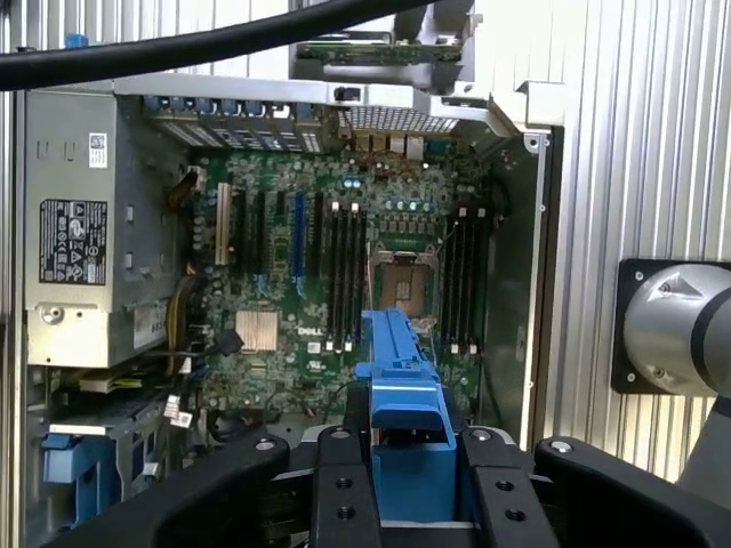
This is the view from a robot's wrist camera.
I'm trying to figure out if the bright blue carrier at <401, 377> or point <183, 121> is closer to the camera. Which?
The bright blue carrier at <401, 377>
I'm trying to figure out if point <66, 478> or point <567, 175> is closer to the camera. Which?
Point <66, 478>
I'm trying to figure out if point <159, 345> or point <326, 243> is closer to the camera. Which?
Point <159, 345>
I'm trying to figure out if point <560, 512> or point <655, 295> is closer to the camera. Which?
Point <560, 512>
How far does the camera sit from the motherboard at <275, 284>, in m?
About 0.493 metres
